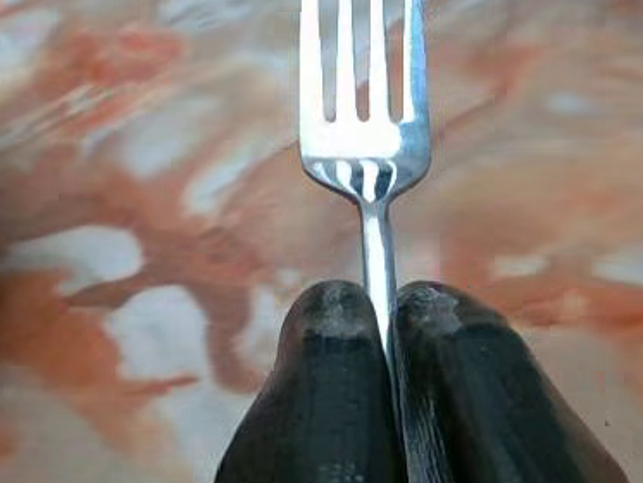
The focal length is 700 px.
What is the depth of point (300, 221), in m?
0.18
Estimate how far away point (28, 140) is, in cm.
21.7
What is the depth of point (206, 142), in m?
0.21
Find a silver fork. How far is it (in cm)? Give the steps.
Position in the image: (371, 157)
Opposite edges: (301, 153), (429, 146)
Size in pixels = sqrt((429 - 301)^2 + (153 - 146)^2) = 128 px
Real size: about 2.5 cm
Distance from the camera = focal length * real size / size in pixels = 700 * 2.5 / 128 = 13.7 cm
